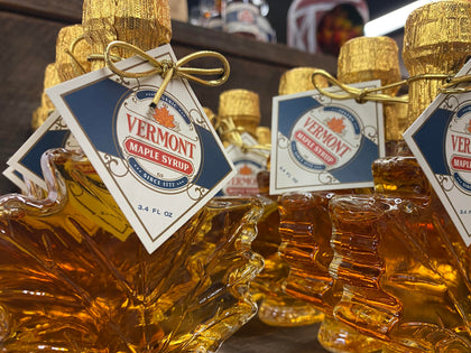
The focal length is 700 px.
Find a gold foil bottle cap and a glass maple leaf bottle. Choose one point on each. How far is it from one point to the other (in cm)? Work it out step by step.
Gold foil bottle cap: at (373, 68), depth ≈ 28.8 cm
Glass maple leaf bottle: at (315, 207), depth ≈ 27.3 cm
Gap across the image ≈ 6.2 cm
Depth gap = 28.8 - 27.3 = 1.5 cm
Distance = sqrt(gap across the image^2 + depth gap^2) = sqrt(6.2^2 + 1.5^2) = 6.4 cm
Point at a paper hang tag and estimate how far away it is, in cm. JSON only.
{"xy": [146, 144], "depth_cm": 21.5}
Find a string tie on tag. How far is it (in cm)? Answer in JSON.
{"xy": [169, 67], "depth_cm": 22.2}
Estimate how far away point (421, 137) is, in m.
0.229
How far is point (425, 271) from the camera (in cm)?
23.5
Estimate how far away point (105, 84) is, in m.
0.211
